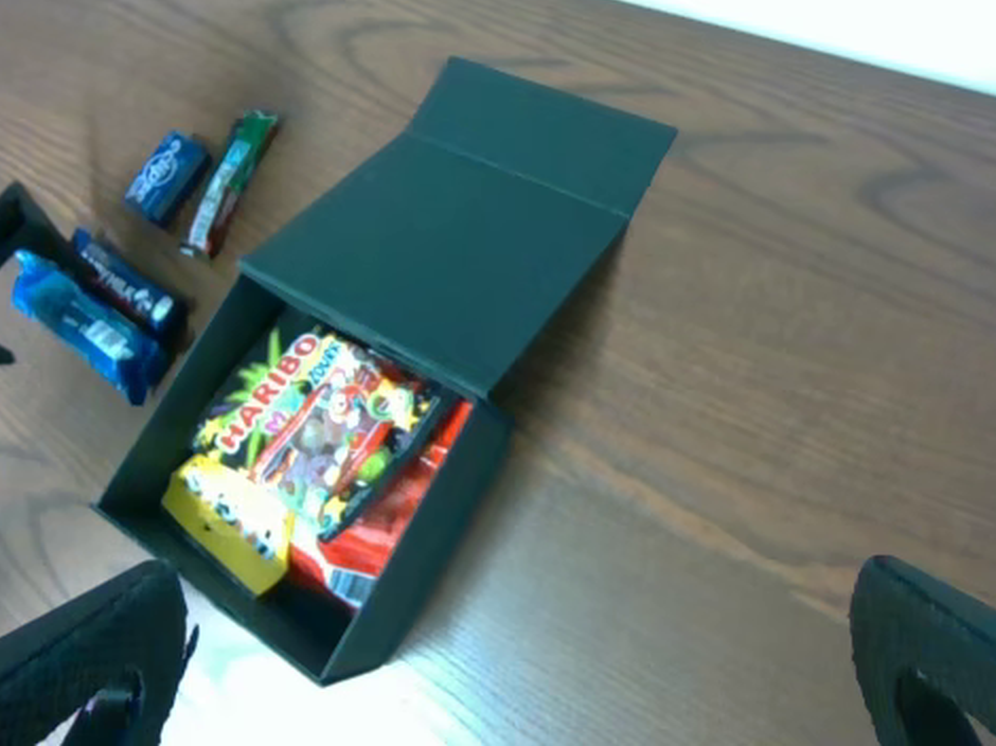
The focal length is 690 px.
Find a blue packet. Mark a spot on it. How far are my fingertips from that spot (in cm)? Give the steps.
Where the fingertips would meet: pixel (507, 613), depth ~ 9.5 cm
Blue packet: pixel (51, 299), depth ~ 54.6 cm
Ahead = object depth - fingertip depth = 54.6 - 9.5 = 45.1 cm
Right of the fingertips ~ -36.5 cm
Down from the fingertips ~ -8.4 cm
Straight-line distance = sqrt(ahead**2 + right**2 + down**2) = sqrt(45.1**2 + (-36.5)**2 + (-8.4)**2) = 58.6 cm
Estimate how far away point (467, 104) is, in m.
0.548
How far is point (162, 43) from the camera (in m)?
0.659
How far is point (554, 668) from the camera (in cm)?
41.8
